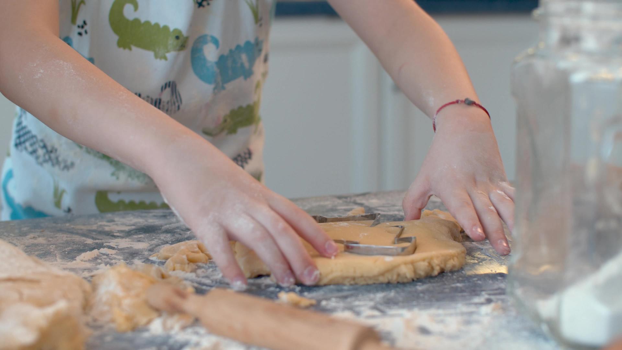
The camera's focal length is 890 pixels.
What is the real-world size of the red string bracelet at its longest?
4.9 centimeters.
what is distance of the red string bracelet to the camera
82.7 centimeters.
